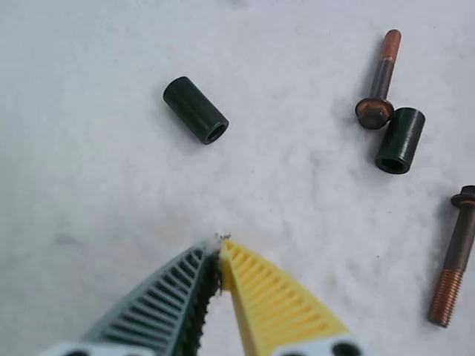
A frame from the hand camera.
**Question:** If things can only be pushed rightward in the camera's view, which of the loose black sleeve at (x=196, y=111) or the copper bolt at (x=381, y=81) should be pushed to widen the gap between them? Answer in JSON.
**Answer:** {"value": "the copper bolt"}

**Question:** If a tracker's offset is estimated x minus true x (rightward positive), and it put the estimate on the loose black sleeve at (x=196, y=111) when the truth was the copper bolt at (x=381, y=81), is the offset negative or positive? Answer in JSON.
**Answer:** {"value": "negative"}

